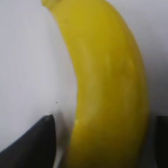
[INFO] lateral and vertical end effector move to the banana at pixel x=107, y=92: right 0.0 cm / up 3.3 cm
